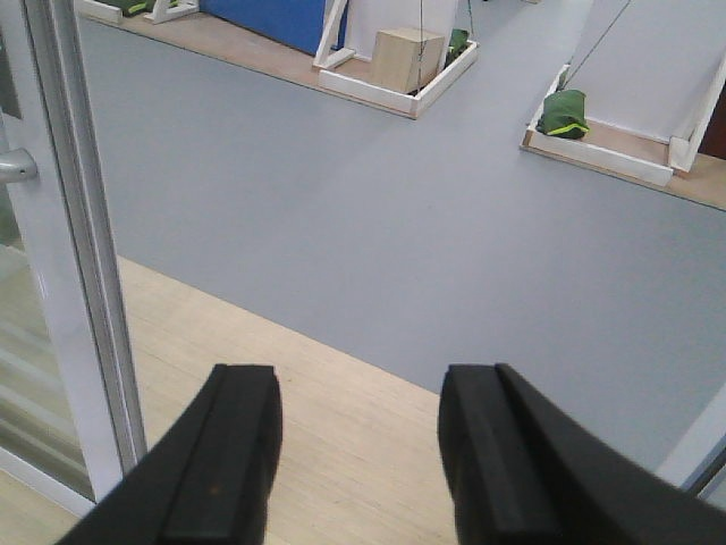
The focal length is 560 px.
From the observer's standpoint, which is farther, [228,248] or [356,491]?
[228,248]

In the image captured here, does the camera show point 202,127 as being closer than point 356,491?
No

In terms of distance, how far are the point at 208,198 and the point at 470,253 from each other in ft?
3.171

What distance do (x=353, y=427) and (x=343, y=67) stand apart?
7.748 feet

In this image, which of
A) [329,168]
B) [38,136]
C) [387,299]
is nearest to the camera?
[38,136]

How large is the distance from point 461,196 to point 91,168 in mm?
1905

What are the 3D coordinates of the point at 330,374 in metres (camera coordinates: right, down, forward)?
(-0.084, 0.306, 1.431)

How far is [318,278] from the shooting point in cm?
175.5

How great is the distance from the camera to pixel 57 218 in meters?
0.570

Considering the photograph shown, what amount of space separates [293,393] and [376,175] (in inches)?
48.54

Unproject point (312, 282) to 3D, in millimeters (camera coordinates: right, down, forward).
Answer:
(-159, 88, 1741)

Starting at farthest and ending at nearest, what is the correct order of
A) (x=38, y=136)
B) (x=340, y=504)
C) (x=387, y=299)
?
(x=387, y=299), (x=340, y=504), (x=38, y=136)

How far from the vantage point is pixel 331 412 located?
1.322 meters

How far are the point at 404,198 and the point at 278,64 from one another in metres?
1.363

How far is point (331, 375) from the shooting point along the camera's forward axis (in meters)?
1.427

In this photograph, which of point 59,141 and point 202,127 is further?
point 202,127

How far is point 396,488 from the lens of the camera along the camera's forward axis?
1184mm

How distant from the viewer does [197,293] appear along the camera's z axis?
1.603 metres

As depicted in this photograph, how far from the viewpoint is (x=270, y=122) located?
102.98 inches

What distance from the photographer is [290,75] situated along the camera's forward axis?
3028mm

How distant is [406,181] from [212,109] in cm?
99.6

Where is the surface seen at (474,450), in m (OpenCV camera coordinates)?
(0.019, 0.034, 0.097)

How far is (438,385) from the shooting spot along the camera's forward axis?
1458mm
